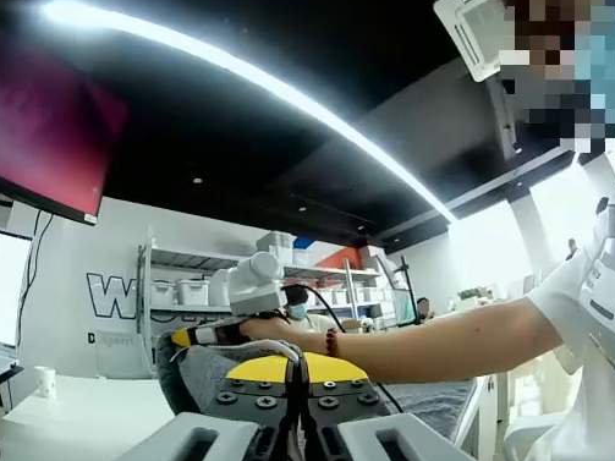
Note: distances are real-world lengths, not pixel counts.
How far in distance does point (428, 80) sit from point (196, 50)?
2.343 meters

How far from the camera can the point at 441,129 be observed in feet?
9.985

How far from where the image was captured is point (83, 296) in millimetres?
1824

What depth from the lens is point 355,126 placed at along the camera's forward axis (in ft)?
9.523

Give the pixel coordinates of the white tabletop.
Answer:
(81, 429)

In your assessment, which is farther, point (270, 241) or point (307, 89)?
point (270, 241)

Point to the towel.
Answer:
(218, 374)

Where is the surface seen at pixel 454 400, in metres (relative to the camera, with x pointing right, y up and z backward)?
(0.266, -0.295, -0.329)

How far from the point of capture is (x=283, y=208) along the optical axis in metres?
3.909

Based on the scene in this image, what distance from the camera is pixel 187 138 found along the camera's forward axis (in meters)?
2.541

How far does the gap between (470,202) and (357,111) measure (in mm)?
3715

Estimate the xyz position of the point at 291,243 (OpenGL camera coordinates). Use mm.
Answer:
(-219, -185, -3564)

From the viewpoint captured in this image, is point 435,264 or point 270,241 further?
point 435,264

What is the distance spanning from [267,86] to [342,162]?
1928 millimetres

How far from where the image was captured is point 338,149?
3.194 m

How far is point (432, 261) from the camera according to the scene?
222.17 inches

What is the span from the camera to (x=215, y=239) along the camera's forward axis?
3365 mm

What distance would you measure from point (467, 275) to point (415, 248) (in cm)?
157.4

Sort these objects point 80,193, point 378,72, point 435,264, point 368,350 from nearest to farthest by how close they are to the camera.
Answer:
point 368,350
point 80,193
point 378,72
point 435,264
